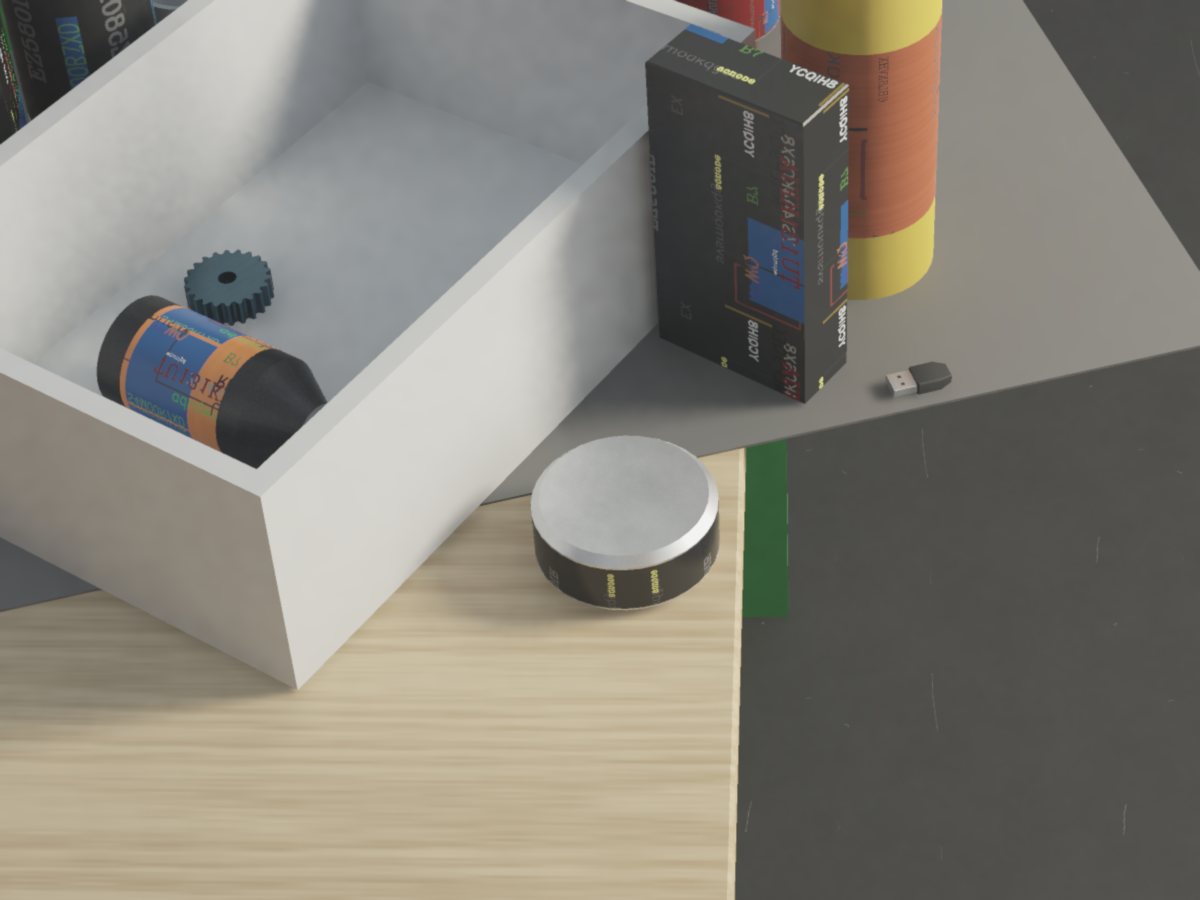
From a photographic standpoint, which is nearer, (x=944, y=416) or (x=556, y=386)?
(x=556, y=386)

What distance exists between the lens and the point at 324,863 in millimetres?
1176

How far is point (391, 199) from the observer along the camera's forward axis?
1486mm

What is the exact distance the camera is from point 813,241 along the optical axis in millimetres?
1296

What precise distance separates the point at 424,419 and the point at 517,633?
105 millimetres

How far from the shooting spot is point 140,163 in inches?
55.93

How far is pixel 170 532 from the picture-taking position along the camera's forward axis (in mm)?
1225

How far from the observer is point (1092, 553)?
2.406m

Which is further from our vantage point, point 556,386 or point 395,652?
point 556,386

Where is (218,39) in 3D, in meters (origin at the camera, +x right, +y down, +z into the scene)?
(-0.194, -0.209, 1.437)

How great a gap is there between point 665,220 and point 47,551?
0.328 m

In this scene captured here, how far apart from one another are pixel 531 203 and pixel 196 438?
0.247 meters

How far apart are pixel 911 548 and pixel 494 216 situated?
1025mm

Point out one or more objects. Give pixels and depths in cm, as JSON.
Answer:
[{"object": "box", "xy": [750, 210], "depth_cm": 129.9}, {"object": "plug", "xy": [919, 379], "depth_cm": 135.7}]

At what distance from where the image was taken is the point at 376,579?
4.156 ft

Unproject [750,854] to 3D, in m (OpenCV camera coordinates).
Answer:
(0.117, 0.314, 2.194)

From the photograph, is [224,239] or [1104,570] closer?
[224,239]

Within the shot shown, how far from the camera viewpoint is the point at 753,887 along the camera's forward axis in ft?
7.122
